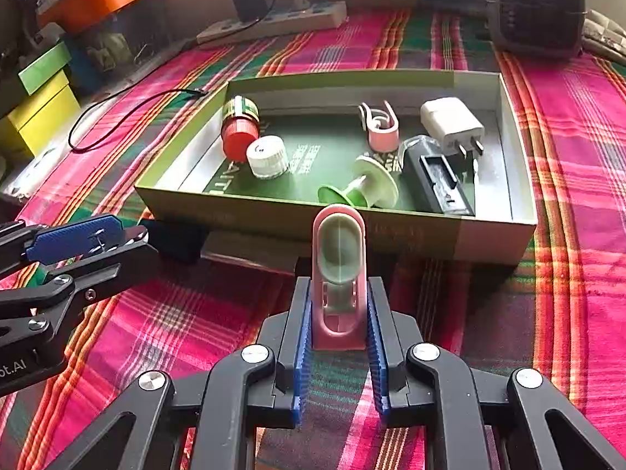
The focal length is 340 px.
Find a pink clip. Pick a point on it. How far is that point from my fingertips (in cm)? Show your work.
Where the fingertips would meet: pixel (337, 296), depth: about 12.9 cm
Pink clip: pixel (338, 287), depth: about 10.5 cm
Forward = object depth - fingertip depth = 10.5 - 12.9 = -2.4 cm
Right of the fingertips: about 0.0 cm
Down from the fingertips: about -1.0 cm
Total distance = sqrt(forward^2 + right^2 + down^2) = sqrt((-2.4)^2 + 0.0^2 + (-1.0)^2) = 2.6 cm
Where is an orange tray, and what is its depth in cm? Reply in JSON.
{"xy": [78, 11], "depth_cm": 41.5}
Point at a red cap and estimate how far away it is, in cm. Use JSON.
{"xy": [241, 130], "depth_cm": 23.5}
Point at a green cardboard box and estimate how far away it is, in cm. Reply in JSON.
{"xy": [317, 96], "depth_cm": 28.1}
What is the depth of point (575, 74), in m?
0.284
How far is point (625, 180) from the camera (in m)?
0.178
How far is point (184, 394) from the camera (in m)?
0.066
